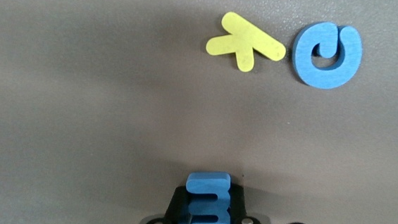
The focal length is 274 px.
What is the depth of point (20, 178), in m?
0.155
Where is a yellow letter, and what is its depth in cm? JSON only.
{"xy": [244, 42], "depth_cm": 12.6}
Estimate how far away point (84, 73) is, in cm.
13.8
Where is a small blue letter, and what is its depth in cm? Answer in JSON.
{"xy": [208, 203], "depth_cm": 14.8}
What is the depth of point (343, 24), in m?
0.130
